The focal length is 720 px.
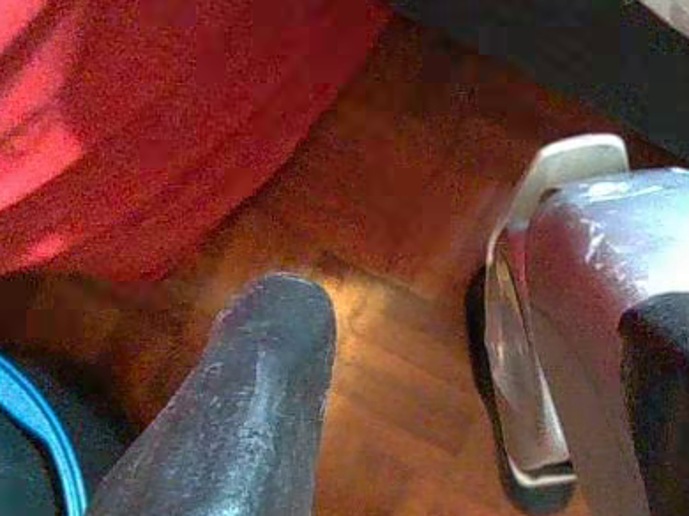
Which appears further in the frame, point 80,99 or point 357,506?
point 357,506

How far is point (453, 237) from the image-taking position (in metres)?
0.592

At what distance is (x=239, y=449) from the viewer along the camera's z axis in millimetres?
64

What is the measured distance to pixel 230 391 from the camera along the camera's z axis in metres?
0.070

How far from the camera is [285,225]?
2.011 ft

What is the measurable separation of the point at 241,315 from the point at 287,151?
0.511m

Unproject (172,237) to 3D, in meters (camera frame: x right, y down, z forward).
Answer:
(-0.125, -0.015, 0.544)

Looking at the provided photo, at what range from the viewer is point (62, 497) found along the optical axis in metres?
0.447

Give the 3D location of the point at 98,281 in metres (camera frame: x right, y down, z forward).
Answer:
(-0.208, 0.020, 0.637)

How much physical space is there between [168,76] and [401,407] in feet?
1.065

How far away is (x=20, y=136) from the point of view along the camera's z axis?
353 mm

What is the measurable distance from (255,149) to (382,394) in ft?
0.737

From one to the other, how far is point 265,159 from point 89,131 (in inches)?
7.67

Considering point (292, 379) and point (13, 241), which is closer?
point (292, 379)

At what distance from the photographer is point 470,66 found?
0.588 metres

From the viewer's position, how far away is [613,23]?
1.157 ft

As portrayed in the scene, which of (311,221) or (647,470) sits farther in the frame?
(311,221)

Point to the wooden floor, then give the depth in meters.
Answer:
(389, 460), 0.598 meters
